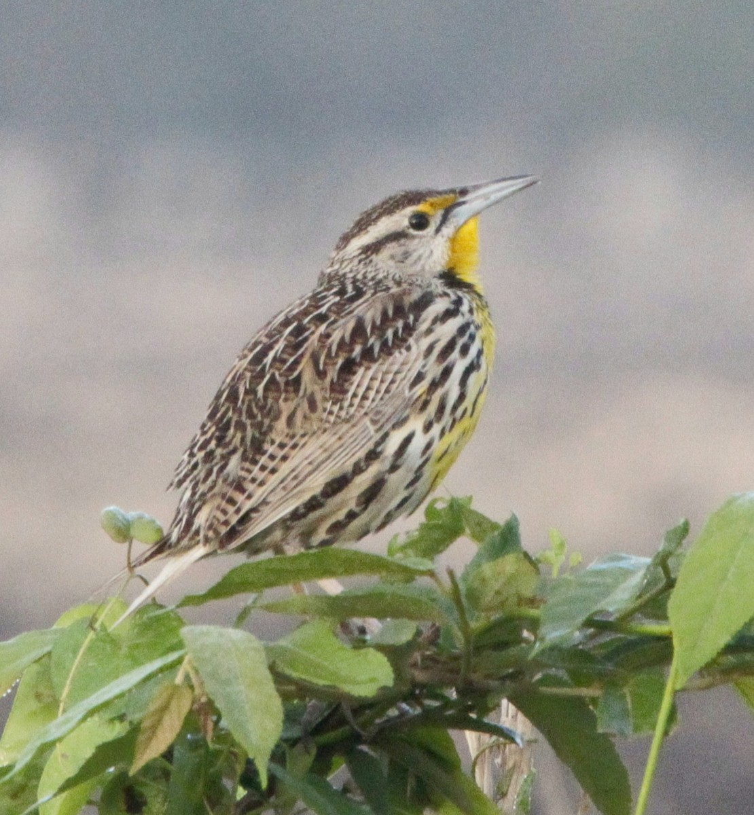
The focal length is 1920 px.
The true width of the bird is 3 in.
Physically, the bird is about 8 in in length.
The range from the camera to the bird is 26 in.
